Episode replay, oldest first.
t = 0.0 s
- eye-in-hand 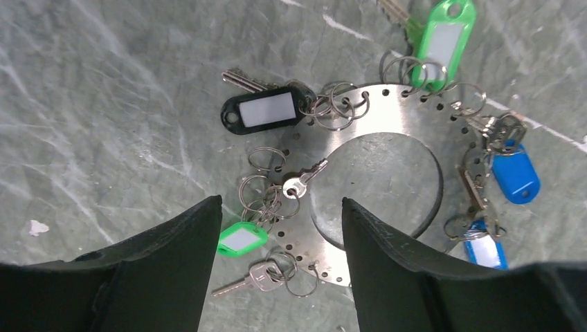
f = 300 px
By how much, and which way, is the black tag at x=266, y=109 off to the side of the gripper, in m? left by 0.009
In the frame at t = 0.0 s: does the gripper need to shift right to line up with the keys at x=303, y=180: Yes.
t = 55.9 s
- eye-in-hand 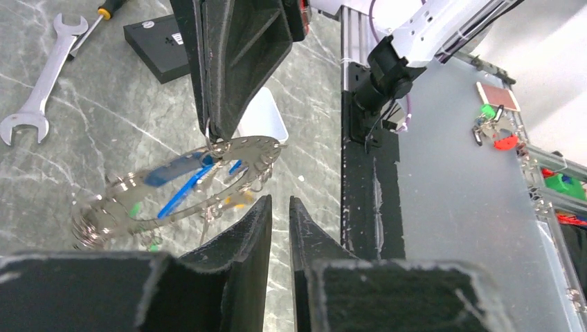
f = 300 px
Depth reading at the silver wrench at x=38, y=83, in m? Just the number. 0.387
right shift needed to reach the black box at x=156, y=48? No.
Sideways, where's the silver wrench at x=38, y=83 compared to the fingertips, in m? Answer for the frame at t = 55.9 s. left by 0.330
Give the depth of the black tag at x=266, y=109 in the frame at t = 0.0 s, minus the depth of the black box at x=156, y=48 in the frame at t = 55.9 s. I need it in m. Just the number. -0.285
